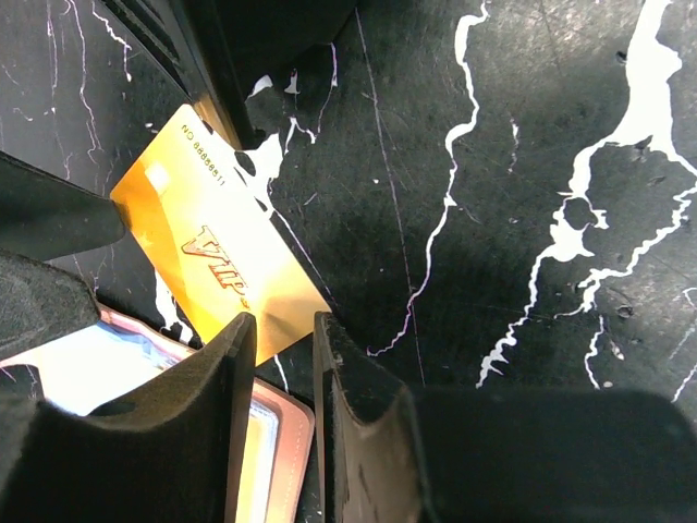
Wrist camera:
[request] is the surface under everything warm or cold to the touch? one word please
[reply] unknown
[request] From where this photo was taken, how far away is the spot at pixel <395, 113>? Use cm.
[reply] about 12.4 cm
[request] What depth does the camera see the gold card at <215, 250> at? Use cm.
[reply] about 16.3 cm
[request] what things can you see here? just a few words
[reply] gold card, pinkish wallet-like holder, black gripper parts
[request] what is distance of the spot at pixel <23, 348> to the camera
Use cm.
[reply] about 10.2 cm
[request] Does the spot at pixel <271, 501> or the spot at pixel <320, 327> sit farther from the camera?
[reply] the spot at pixel <271, 501>
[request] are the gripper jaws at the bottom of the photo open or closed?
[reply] they're slightly open, with a narrow gap between them.
